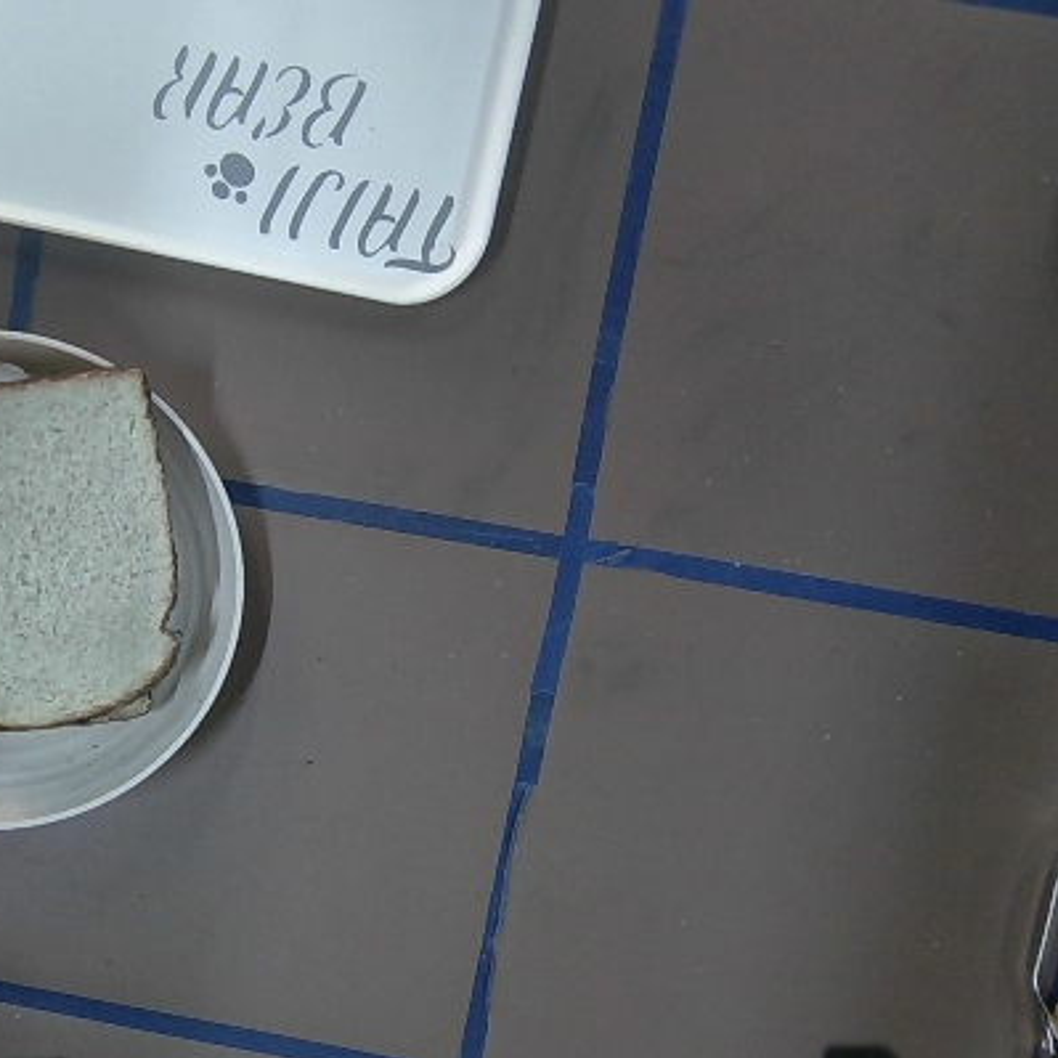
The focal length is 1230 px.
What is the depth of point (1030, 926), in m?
0.519
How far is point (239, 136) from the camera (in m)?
0.503
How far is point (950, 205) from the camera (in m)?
0.488
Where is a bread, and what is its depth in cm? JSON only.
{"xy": [27, 589], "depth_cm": 49.2}
